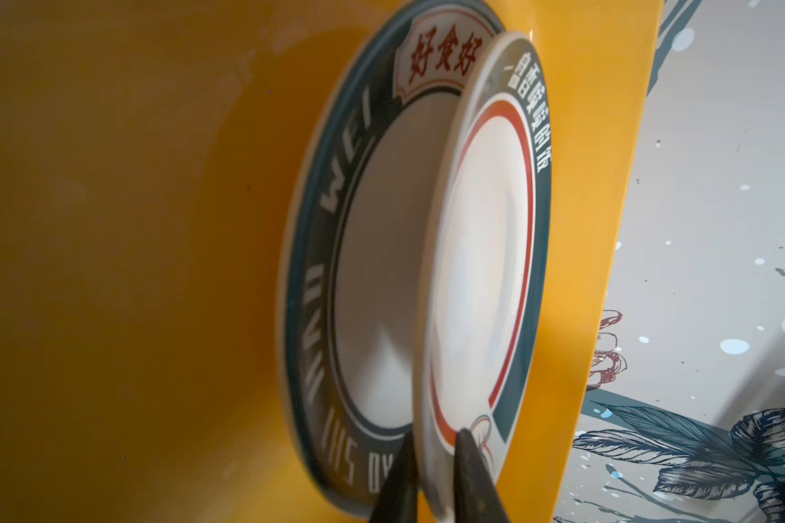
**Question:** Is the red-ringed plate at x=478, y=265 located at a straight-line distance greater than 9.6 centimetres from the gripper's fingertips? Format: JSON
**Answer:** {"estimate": false}

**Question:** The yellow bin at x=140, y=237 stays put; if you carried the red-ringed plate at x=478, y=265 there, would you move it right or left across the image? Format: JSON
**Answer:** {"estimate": "left"}

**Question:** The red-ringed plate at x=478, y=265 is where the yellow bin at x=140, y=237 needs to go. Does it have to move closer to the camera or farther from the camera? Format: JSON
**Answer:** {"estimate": "farther"}

